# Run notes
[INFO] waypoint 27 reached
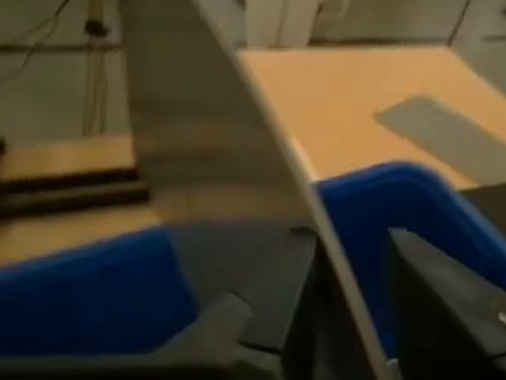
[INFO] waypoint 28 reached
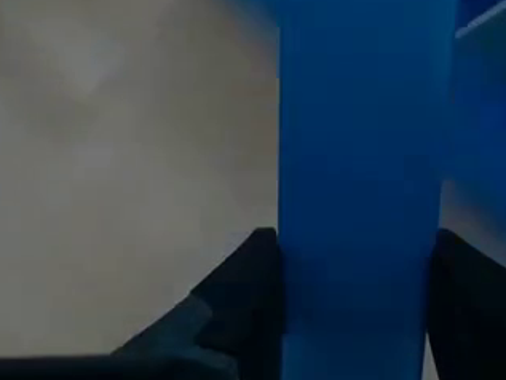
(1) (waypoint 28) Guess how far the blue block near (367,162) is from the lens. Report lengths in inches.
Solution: 3.4 inches
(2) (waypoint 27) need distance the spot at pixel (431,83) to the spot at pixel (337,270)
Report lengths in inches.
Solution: 50.4 inches
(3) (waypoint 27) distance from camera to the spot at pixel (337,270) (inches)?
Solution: 3.9 inches
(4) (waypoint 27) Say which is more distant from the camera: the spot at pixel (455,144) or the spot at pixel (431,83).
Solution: The spot at pixel (431,83)
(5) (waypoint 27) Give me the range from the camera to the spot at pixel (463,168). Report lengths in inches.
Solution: 39.2 inches
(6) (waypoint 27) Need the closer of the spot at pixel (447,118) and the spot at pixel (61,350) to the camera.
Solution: The spot at pixel (61,350)
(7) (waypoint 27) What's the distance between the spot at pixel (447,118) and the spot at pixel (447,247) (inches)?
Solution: 25.3 inches
